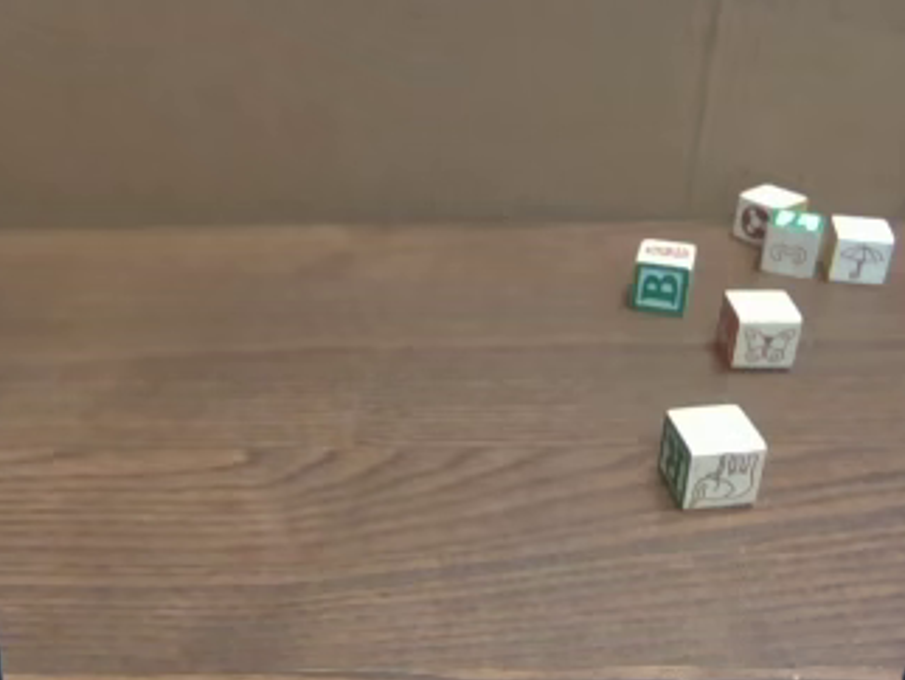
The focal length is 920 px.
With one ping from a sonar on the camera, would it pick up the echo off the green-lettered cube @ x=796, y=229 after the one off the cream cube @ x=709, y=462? yes
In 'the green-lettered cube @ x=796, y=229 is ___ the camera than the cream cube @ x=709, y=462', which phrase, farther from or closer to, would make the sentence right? farther from
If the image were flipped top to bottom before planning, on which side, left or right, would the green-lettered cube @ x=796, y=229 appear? right
